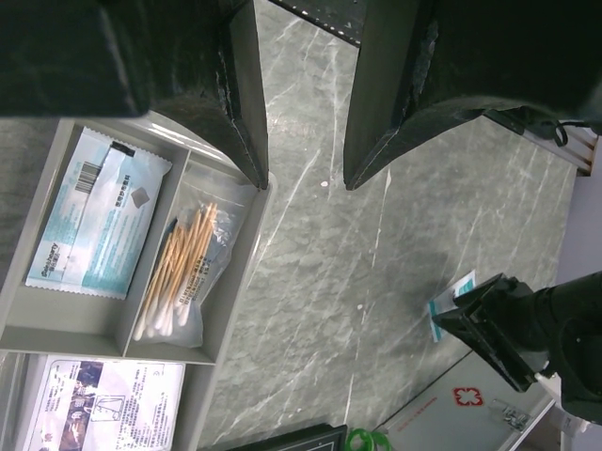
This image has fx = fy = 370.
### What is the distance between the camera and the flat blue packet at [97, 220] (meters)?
Estimated at 0.241 meters.

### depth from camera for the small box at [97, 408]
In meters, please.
0.234 meters from the camera.

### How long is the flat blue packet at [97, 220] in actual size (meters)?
close to 0.103 meters

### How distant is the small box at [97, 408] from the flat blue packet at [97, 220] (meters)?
About 0.121 meters apart.

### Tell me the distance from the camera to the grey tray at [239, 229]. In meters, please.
That's 0.281 meters.

